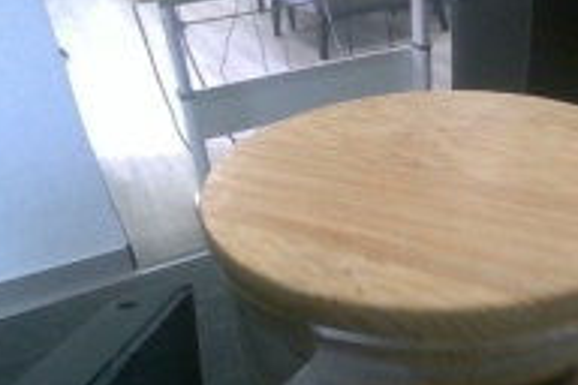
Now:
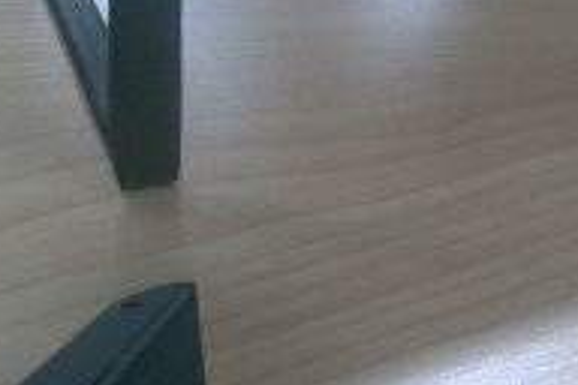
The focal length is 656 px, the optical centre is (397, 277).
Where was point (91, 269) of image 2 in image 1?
out of view
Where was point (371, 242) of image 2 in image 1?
out of view
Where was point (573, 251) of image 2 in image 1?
out of view
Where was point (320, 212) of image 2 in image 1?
out of view
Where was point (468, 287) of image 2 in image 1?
out of view
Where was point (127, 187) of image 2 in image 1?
out of view
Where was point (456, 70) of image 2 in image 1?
out of view
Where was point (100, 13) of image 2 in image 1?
out of view
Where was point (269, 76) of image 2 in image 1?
out of view
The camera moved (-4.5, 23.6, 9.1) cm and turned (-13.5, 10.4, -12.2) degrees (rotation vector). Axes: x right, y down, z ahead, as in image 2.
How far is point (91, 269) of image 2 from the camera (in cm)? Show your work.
Same point in image 1: out of view, so can't triangulate
Estimated depth ≈ 13.8 cm
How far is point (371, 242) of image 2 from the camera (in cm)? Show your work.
Same point in image 1: out of view, so can't triangulate
Estimated depth ≈ 16.2 cm
